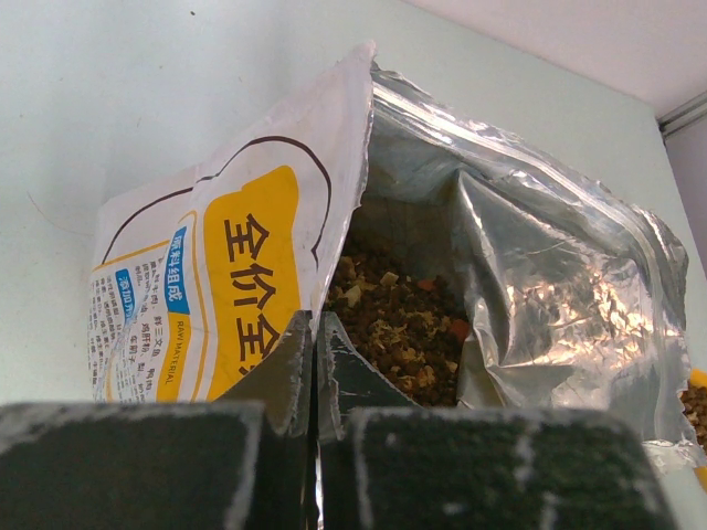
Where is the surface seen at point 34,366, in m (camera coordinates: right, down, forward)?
(-0.215, 0.068, 0.304)

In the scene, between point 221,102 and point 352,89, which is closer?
point 352,89

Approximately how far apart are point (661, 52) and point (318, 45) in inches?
21.84

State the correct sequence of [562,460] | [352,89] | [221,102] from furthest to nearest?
[221,102] → [352,89] → [562,460]

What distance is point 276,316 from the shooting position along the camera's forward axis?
149 millimetres

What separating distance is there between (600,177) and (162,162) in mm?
605

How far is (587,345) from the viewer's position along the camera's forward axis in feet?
0.68

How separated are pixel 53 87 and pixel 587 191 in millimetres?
401

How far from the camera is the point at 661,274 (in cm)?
20.3

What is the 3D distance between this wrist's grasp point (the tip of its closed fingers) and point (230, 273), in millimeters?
40

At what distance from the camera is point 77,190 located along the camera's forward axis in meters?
0.35

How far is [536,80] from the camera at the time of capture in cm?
71.7

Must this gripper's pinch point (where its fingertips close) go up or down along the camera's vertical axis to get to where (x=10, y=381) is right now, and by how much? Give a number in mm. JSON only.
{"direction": "down", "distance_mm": 57}

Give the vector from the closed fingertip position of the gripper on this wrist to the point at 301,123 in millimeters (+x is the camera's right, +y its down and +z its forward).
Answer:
(-6, -65, 5)

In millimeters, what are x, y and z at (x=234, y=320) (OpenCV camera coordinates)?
(-41, 19, 162)

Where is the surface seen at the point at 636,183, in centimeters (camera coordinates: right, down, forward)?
(42.9, -12.3, 74.7)

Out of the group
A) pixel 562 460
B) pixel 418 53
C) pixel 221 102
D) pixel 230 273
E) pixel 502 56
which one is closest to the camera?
pixel 562 460

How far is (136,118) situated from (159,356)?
28.1cm

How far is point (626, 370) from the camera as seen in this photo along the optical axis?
20.1 cm

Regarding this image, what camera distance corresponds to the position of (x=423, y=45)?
619 millimetres

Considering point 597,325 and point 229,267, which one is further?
point 597,325

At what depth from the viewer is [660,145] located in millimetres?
825

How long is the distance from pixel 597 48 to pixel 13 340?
82.2cm

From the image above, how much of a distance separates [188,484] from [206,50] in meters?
0.50

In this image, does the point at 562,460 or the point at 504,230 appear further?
the point at 504,230

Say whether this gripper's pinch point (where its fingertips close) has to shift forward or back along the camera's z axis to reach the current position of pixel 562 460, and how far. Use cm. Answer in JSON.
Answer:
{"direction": "back", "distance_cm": 11.6}

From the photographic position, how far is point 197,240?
0.18 m
